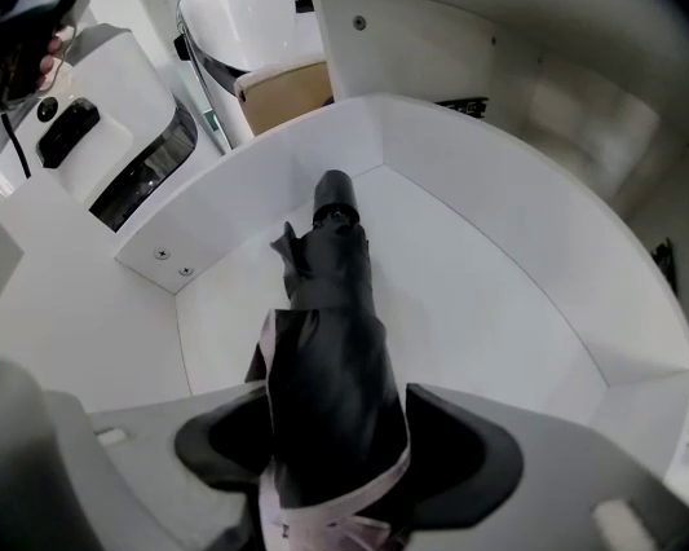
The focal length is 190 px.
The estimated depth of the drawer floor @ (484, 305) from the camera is 12.7 cm.
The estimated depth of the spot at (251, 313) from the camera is 14.9 cm.
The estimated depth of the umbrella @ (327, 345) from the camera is 8.0 cm.
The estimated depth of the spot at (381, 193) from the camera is 18.6 cm.
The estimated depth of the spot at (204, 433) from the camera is 4.5 cm.
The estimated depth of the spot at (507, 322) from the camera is 11.7 cm.
